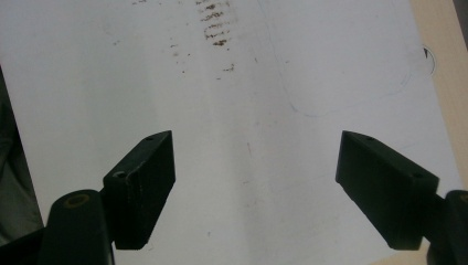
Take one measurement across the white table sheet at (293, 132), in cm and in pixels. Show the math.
True span ≈ 51.9 cm
Edges: (20, 132), (446, 132)
Span in pixels = 446 − 20 = 426 px
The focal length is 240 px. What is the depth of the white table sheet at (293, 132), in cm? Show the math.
Distance from the camera = focal length × true span ÷ span in pixels = 240 × 51.9 ÷ 426 = 29.2 cm
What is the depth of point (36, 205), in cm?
35.8
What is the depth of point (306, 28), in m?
0.30
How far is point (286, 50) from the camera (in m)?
0.30
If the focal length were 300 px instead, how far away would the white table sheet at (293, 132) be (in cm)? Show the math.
Distance from the camera = focal length × true span ÷ span in pixels = 300 × 51.9 ÷ 426 = 36.5 cm
